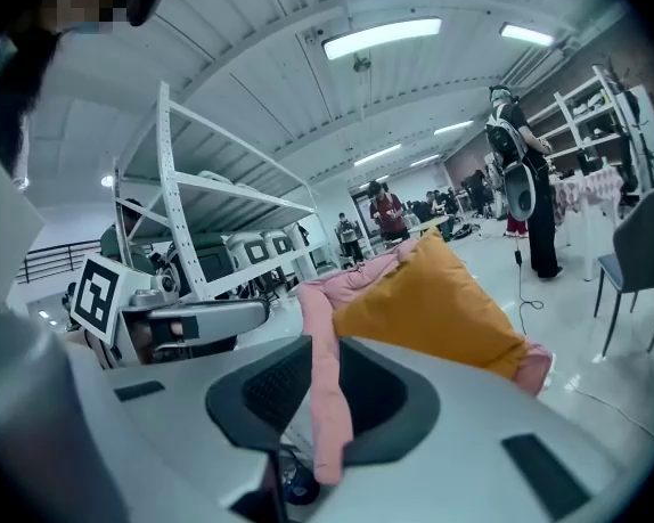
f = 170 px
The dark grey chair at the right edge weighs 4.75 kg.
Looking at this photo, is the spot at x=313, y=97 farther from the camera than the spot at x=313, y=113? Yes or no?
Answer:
No
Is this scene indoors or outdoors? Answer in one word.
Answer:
Indoors
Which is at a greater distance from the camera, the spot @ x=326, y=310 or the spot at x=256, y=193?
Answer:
spot at x=256, y=193
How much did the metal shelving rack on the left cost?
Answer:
The photo doesn't show what the rack cost, so I can't tell.
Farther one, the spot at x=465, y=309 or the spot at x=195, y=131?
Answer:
spot at x=195, y=131
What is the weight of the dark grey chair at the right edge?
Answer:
The dark grey chair weighs 4.75 kg.
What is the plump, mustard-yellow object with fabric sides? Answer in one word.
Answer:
Pillow
